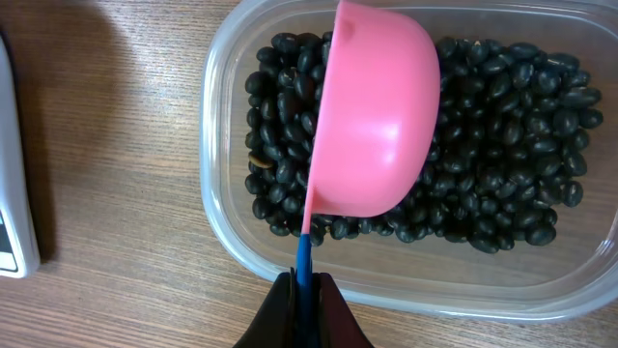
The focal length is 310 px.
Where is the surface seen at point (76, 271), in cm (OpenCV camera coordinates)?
(-17.8, 7.6, 24.1)

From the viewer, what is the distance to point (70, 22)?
202 mm

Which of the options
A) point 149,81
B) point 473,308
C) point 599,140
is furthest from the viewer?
point 149,81

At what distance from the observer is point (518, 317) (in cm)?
11.2

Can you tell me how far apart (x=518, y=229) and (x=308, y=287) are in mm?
108

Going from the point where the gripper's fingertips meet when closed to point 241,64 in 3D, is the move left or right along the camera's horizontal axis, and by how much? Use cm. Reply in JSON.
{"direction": "left", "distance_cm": 2.5}

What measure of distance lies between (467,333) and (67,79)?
1.019 ft

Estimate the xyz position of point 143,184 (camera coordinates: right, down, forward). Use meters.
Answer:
(-0.112, 0.007, 0.215)

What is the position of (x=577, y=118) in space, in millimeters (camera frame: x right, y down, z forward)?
(107, -22, 122)

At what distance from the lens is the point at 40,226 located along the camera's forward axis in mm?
239

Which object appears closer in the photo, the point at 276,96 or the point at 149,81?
the point at 276,96

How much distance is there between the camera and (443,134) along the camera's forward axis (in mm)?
139

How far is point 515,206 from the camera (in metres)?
0.137

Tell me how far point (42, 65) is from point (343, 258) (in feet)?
0.790

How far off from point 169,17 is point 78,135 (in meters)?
0.106

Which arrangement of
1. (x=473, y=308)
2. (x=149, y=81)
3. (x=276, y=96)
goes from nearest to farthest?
(x=473, y=308)
(x=276, y=96)
(x=149, y=81)

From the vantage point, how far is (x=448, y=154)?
0.140 meters

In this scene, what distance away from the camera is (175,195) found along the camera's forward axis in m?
0.213

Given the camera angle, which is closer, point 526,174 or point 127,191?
point 526,174

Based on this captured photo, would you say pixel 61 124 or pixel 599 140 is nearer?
pixel 599 140

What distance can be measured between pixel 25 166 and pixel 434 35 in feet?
0.961

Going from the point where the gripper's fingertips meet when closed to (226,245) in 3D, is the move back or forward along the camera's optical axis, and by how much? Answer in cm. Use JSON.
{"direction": "forward", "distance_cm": 3.2}

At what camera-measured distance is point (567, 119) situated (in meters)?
0.122

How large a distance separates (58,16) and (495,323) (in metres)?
0.339

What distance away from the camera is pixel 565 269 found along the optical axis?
176mm

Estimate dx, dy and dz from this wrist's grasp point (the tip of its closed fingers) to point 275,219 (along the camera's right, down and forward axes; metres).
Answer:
(-0.014, -0.014, 0.049)

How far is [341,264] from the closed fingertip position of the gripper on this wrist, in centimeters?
11.0
